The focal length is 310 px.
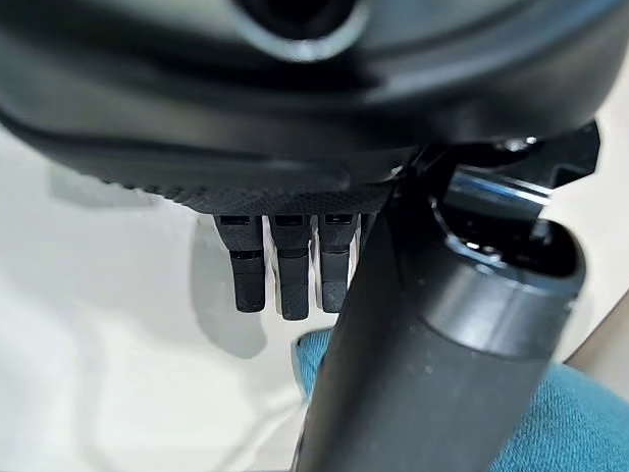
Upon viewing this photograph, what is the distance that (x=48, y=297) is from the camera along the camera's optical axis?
0.494 ft

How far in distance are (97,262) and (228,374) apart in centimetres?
9.9

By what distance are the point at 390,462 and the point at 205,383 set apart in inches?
6.57

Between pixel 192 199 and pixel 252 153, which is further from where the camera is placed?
pixel 192 199

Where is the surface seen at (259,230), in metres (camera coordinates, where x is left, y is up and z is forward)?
(0.023, 0.002, 0.129)

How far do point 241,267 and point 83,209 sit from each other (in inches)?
2.70

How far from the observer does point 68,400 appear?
173 millimetres

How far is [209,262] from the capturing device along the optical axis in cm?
16.1

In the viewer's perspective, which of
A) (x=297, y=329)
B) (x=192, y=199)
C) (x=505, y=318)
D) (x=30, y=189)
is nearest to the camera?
(x=505, y=318)

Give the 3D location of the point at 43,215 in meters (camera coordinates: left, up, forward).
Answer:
(0.110, 0.008, 0.132)

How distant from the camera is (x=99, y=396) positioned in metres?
0.177

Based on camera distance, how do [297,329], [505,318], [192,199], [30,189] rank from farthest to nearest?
[297,329] → [30,189] → [192,199] → [505,318]

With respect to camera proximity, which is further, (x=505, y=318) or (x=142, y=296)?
(x=142, y=296)

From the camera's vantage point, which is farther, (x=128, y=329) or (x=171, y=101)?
(x=128, y=329)

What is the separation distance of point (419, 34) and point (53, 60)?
0.051 meters

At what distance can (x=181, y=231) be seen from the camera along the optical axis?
15.0 centimetres

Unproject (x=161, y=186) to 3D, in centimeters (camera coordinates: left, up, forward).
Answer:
(3.3, 1.1, 6.9)

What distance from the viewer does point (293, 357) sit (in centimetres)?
19.7

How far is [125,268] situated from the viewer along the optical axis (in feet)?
0.499

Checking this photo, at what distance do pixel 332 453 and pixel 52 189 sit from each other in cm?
14.1

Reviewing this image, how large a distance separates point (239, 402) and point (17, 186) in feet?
0.541

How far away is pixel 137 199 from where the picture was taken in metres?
0.138

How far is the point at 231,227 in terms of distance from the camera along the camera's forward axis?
0.397 ft
